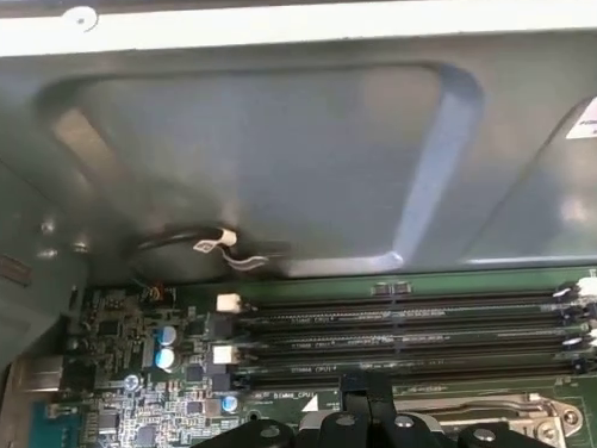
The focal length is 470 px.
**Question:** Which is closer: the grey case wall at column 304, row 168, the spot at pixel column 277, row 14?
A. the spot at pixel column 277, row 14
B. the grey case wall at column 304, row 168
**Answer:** A.

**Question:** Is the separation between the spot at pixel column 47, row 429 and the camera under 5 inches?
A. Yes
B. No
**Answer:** B.

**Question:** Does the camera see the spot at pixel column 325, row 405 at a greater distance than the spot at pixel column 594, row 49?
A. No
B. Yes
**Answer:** B.

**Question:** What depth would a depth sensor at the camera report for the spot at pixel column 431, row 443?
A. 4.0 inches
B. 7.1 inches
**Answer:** A.

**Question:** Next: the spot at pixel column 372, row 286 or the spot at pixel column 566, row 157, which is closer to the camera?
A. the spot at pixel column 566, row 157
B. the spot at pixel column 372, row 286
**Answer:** A.

